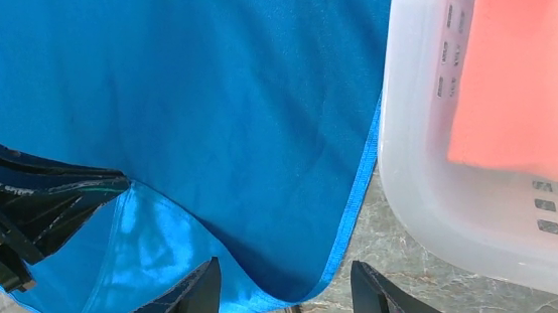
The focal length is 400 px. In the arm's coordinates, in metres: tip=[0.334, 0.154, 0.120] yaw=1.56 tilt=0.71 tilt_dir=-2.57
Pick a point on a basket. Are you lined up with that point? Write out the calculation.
Basket: at (526, 229)
Going straight down, the gripper lands at: (359, 203)
Offset right in the image ~ 0.078 m
Offset up in the image ~ 0.023 m (as if seen from straight overhead; perspective puts the point's pixel below the landing spot)
Image right, in the arm's axes = (cos(yaw), sin(yaw)) = (cos(1.56), sin(1.56)) = (0.011, 1.000)
Image up, in the arm's axes = (-sin(yaw), cos(yaw)) = (-1.000, 0.011)
Move = offset right * image right + offset up * image up = 0.078 * (0.011, 1.000) + 0.023 * (-1.000, 0.011) = (-0.022, 0.078) m
New position = tip + move = (0.334, 0.154) + (-0.022, 0.078) = (0.312, 0.232) m
Distance to move = sqrt((-0.022)**2 + 0.078**2) = 0.081 m
Lined up (within 0.02 m)? 0.081 >= 0.02, so no
